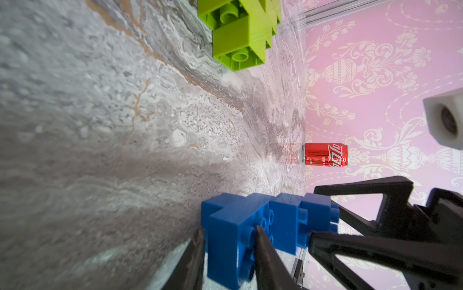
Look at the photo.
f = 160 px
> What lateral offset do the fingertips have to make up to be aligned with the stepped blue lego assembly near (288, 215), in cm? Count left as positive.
-4.1
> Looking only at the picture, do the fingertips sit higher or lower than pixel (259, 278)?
Higher
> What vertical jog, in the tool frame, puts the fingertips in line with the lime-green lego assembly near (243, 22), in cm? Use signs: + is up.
10.6
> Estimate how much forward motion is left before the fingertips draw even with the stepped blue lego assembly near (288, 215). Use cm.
1.7
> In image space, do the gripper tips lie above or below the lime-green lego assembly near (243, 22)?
Below
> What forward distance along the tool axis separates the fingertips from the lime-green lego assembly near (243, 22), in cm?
7.0
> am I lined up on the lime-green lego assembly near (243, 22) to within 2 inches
Nope
